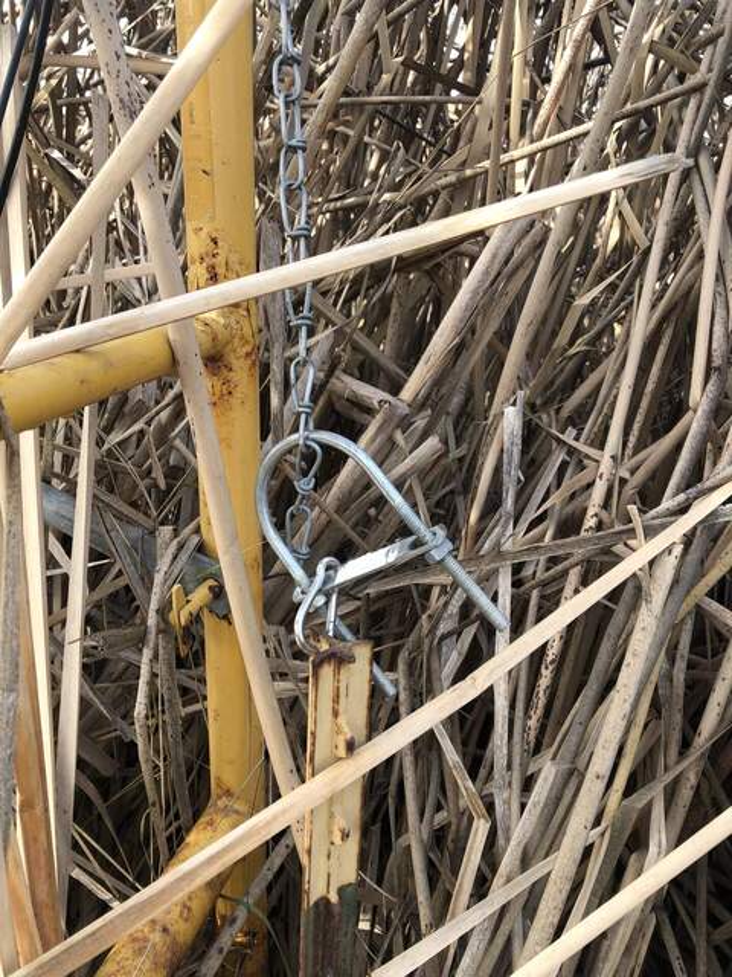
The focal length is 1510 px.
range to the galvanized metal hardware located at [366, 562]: 792 millimetres
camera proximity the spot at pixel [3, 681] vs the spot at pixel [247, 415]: the spot at pixel [3, 681]
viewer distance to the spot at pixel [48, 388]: 791 millimetres
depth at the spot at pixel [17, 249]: 886 millimetres
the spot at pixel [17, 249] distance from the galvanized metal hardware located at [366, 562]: 287 millimetres
